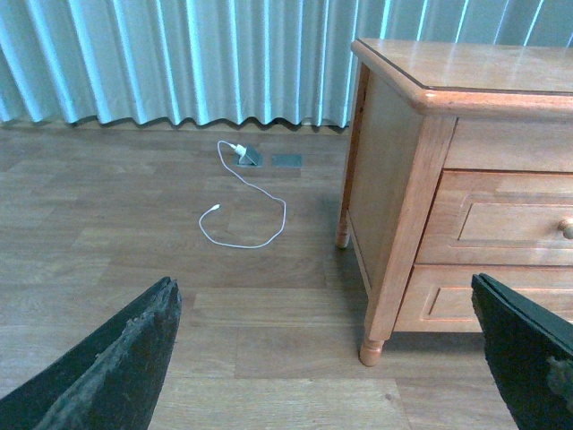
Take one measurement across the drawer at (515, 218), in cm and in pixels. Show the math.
True span ≈ 18.4 cm
Edges: (429, 217), (565, 219)
Span in the image = √((565 - 429)² + (219 - 217)²) = 136 px
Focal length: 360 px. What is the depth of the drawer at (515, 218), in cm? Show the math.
Distance from the camera = focal length × true span / span in the image = 360 × 18.4 / 136 = 48.7 cm
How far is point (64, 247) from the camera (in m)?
0.984
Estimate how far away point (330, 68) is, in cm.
171.3
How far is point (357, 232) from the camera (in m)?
0.794
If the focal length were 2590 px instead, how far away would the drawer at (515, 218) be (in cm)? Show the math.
Distance from the camera = focal length × true span / span in the image = 2590 × 18.4 / 136 = 350.4 cm
